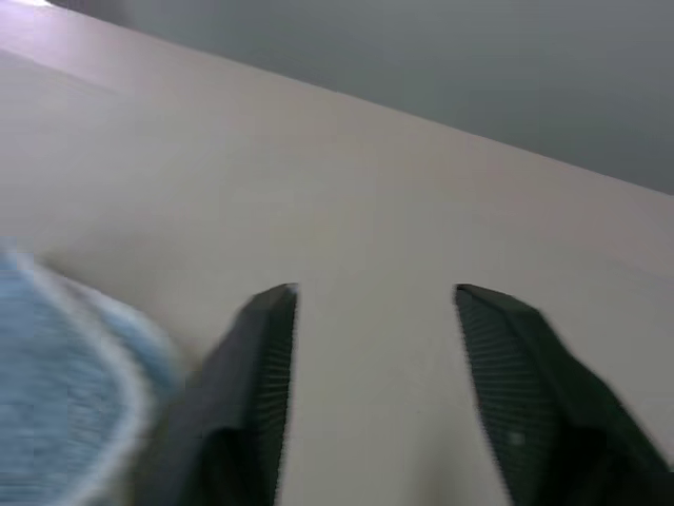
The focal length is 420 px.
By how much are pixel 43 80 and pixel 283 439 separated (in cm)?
49.9

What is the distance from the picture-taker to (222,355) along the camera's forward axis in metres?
0.068

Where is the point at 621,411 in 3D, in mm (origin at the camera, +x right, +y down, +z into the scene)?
(44, 24, 63)

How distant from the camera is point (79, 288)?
20.8 cm

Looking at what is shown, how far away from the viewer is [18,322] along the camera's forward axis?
0.612 feet

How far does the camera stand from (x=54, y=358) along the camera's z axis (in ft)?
0.581

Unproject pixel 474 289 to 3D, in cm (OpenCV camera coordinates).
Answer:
(3.3, 0.8, 9.5)

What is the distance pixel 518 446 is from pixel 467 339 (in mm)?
28

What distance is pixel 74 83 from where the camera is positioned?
1.409ft

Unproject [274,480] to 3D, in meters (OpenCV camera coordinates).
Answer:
(-0.009, 0.038, 0.068)

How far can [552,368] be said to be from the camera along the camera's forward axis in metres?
0.065

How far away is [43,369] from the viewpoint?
0.568 ft

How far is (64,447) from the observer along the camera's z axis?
154 millimetres

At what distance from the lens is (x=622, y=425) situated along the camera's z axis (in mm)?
62
